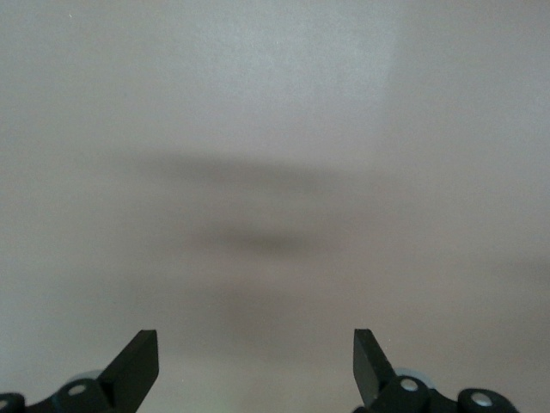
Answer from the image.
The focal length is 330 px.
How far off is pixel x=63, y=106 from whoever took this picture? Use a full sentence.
Relative to the camera, pixel x=63, y=106 sits at a depth of 16.1 inches.
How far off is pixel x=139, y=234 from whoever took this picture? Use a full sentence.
Relative to the camera, pixel x=139, y=234 sits at a depth of 18.2 inches.
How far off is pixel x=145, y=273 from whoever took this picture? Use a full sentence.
Relative to the camera, pixel x=145, y=273 sits at a depth of 18.9 inches.
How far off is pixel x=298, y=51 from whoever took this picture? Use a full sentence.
Relative to the camera, pixel x=298, y=51 sits at a depth of 15.5 inches.
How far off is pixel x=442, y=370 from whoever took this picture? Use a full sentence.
Relative to the camera, pixel x=442, y=370 sits at a depth of 21.3 inches.
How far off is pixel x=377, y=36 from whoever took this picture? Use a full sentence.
Relative to the camera, pixel x=377, y=36 sits at a depth of 15.4 inches.
